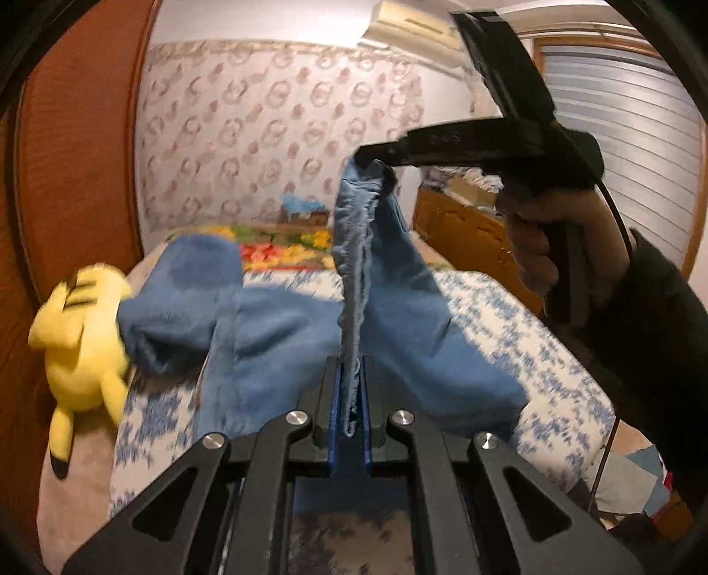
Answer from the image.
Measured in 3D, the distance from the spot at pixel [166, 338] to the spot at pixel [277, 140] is 1965 millimeters.
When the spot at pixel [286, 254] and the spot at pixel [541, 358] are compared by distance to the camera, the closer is the spot at pixel [541, 358].
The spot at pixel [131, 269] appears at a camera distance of 907 millimeters.
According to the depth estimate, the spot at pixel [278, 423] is 73 millimeters from the camera.
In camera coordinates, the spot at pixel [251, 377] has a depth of 223 millimeters.
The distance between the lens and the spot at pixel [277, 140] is 1750 millimeters.
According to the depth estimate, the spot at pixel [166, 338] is 227 millimeters from the camera.
